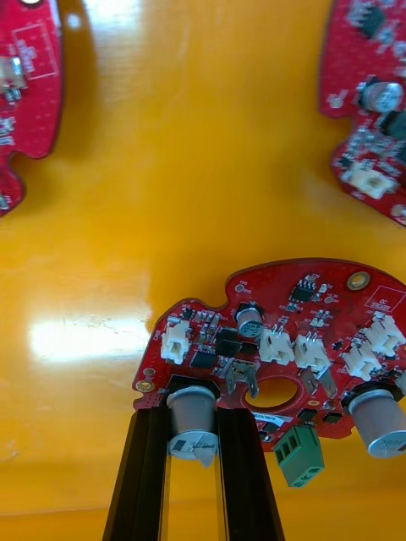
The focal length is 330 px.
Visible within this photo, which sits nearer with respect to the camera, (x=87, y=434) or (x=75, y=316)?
(x=75, y=316)

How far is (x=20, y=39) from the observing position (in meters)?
0.070

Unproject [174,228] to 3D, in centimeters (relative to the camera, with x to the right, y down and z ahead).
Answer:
(-0.6, -1.1, 10.5)

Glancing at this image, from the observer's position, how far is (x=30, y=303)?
0.380ft

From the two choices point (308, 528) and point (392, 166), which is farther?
point (308, 528)

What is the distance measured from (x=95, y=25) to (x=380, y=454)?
149mm

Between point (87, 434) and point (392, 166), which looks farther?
point (87, 434)

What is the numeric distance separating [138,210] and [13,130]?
38 mm

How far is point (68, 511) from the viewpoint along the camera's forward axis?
0.171m

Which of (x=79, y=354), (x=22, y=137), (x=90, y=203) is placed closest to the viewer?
(x=22, y=137)

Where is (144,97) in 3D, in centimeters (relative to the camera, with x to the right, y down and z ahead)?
(-1.4, -4.4, 8.9)

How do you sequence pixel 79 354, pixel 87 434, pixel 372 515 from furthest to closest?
1. pixel 372 515
2. pixel 87 434
3. pixel 79 354

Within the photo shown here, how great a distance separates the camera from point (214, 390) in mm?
108

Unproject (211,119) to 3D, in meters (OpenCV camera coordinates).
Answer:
(0.004, -0.039, 0.092)

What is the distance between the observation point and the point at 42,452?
0.152m

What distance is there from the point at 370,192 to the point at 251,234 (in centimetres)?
3.6

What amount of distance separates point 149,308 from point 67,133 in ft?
0.203

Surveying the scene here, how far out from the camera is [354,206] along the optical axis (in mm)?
105

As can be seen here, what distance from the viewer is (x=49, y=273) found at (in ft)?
0.364

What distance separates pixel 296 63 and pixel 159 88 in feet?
0.120

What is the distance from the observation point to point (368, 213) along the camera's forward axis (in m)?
0.106

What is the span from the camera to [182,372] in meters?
0.106

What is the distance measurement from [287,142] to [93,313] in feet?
0.280
